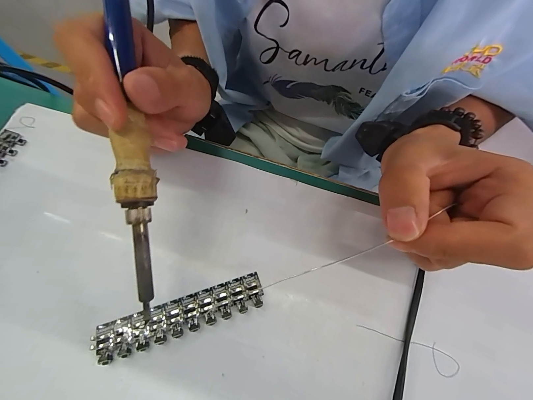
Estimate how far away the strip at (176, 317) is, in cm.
17.0
